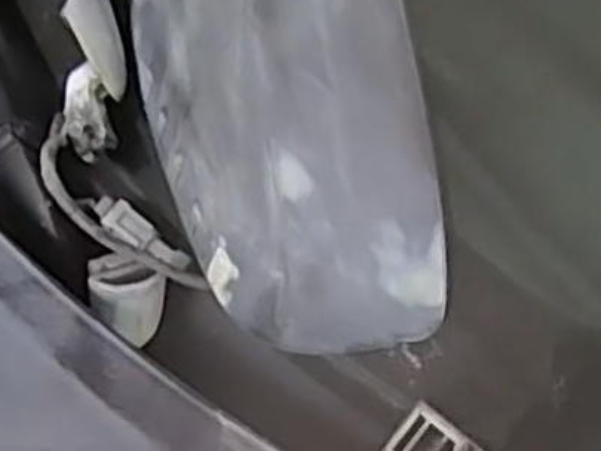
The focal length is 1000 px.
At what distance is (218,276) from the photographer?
431mm

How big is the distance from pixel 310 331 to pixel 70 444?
4.16 inches

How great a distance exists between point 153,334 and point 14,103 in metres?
0.13

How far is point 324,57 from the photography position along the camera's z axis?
416 millimetres

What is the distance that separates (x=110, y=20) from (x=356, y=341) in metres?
0.21

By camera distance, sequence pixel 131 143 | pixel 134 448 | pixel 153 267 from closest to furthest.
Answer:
pixel 134 448 → pixel 153 267 → pixel 131 143

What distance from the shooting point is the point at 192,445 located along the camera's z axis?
1.265 ft

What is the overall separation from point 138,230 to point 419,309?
13.4cm

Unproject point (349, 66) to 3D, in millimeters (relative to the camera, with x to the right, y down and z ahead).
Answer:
(21, -67, 419)

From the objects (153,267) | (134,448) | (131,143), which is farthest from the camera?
(131,143)

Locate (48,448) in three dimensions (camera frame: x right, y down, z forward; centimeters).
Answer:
(-9.7, 8.6, 38.7)

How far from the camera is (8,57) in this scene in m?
0.50

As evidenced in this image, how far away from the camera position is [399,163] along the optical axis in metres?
0.41

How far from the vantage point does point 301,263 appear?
16.07 inches

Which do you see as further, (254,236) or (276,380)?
(276,380)

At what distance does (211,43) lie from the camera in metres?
0.43

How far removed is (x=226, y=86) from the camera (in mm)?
422

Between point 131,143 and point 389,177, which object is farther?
point 131,143

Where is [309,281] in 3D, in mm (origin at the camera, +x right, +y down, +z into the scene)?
(4, 23, 410)

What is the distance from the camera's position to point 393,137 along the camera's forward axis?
1.369 feet

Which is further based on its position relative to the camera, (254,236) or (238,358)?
(238,358)

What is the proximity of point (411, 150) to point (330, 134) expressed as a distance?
0.121 ft

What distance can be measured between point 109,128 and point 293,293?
0.445 ft
